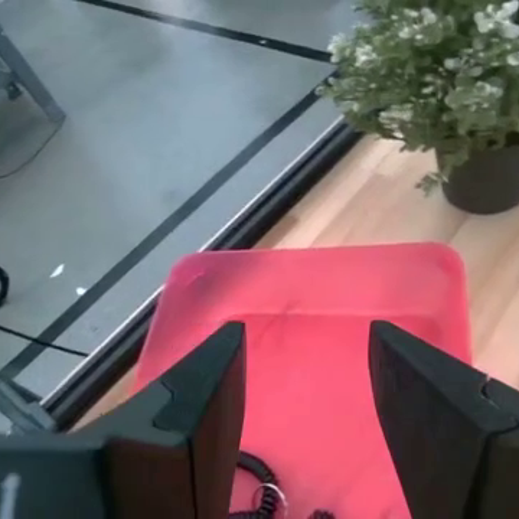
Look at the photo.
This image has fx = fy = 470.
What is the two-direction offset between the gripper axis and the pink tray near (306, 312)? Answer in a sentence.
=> The alignment correction needed for the pink tray near (306, 312) in the gripper frame is 0.7 in right and 3.9 in down.
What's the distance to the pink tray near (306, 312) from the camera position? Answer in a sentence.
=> It's about 14.0 in away.
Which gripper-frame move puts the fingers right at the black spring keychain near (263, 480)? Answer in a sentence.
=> It needs 0.5 in left, 6.5 in down and 4.9 in forward.
